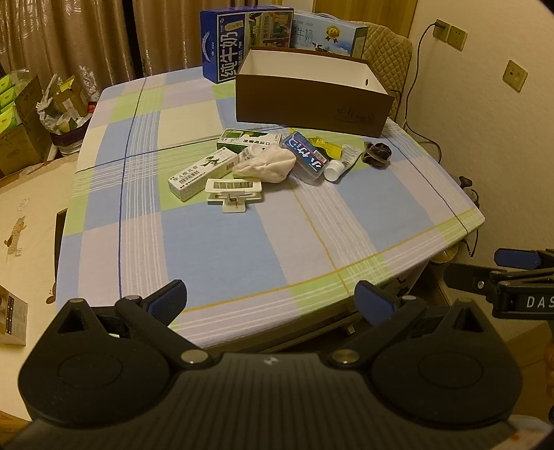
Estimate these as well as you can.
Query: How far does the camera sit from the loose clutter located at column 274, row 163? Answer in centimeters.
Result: 38.7 centimeters.
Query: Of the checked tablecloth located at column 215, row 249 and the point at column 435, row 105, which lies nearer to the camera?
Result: The checked tablecloth located at column 215, row 249 sits closer.
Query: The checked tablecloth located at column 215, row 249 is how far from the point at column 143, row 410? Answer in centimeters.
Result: My estimate is 31.7 centimeters.
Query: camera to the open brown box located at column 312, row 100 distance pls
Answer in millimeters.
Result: Roughly 499 millimeters from the viewpoint.
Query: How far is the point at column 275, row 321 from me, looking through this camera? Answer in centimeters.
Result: I'd estimate 29.4 centimeters.
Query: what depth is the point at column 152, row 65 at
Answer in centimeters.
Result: The depth is 136.0 centimeters.
